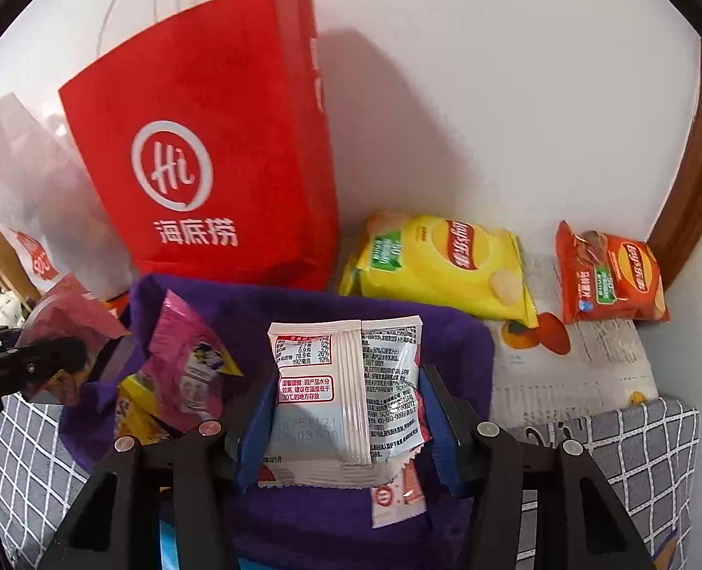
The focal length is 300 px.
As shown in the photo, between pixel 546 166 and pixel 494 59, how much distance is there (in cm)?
13.0

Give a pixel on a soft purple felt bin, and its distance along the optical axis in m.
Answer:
(461, 348), 0.219 m

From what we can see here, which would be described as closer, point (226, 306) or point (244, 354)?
point (244, 354)

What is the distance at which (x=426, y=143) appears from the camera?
272mm

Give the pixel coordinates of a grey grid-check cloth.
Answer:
(637,454)

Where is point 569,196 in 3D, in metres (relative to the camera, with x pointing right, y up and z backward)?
(0.257, 0.106, -0.276)

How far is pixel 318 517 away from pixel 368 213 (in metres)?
0.299

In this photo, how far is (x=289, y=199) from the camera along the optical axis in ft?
0.670

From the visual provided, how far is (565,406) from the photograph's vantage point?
0.196 metres

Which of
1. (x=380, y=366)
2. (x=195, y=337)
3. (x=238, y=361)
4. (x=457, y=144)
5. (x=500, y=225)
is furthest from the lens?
(x=500, y=225)

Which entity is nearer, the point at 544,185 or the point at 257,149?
the point at 257,149

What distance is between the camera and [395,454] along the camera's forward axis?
9.1cm

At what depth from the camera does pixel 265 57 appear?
0.130m

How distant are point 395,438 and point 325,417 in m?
0.025

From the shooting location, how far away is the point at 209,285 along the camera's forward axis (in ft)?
0.883

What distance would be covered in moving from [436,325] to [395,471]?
15.8 cm

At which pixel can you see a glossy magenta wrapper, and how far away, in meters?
(187, 351), 0.186 meters

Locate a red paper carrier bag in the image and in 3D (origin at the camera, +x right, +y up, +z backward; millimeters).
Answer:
(226, 157), at (-86, 90, -185)

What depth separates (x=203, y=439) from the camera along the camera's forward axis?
0.067 metres

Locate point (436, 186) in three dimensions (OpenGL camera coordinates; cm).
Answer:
(9.2, 10.6, -30.5)

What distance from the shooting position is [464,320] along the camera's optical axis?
0.230 metres

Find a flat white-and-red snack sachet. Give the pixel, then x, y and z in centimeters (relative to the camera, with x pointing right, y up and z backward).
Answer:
(343, 391), at (-0.3, -3.7, -10.1)
